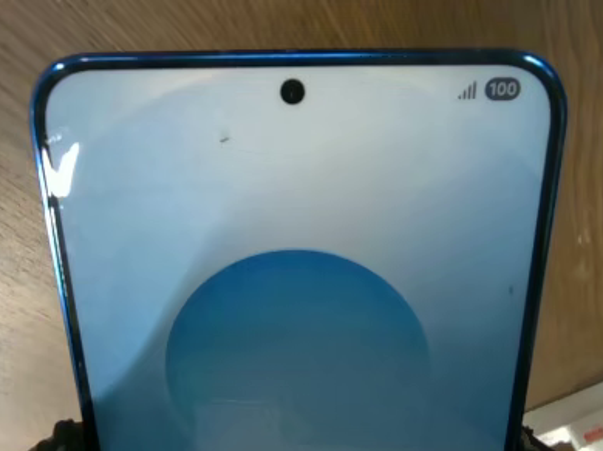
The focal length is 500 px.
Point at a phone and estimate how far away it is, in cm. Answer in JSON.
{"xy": [299, 195], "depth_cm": 7.1}
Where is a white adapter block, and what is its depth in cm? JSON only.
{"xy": [583, 419], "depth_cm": 45.2}
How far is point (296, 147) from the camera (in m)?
0.07
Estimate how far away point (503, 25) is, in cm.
16.6
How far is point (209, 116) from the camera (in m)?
0.07
